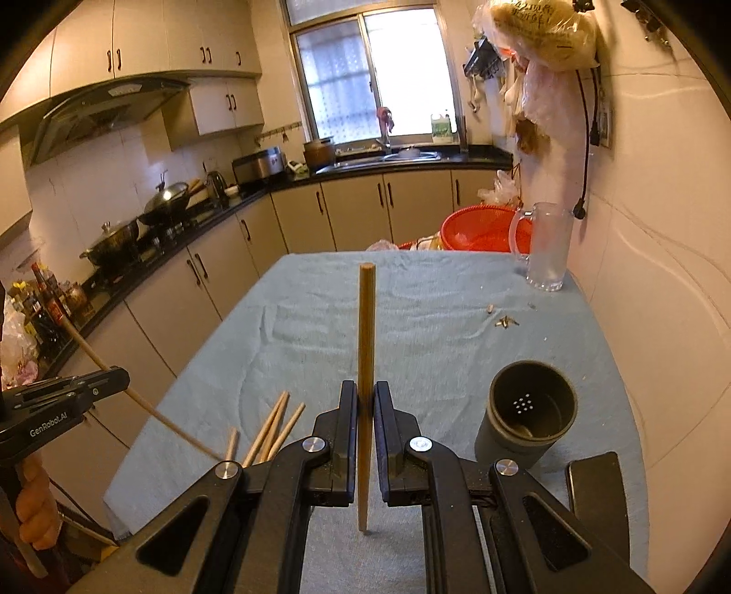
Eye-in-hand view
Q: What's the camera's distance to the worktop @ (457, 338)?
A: About 389 mm.
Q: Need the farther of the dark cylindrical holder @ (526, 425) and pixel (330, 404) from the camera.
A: Pixel (330, 404).
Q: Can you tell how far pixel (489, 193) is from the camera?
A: About 1110 mm.
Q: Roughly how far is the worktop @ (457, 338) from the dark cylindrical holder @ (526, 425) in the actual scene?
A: About 172 mm.
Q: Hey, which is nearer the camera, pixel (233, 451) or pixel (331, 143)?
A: Pixel (233, 451).
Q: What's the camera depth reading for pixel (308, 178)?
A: About 1480 mm.
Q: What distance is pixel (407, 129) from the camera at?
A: About 1677 mm.
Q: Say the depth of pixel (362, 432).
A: About 114 mm.
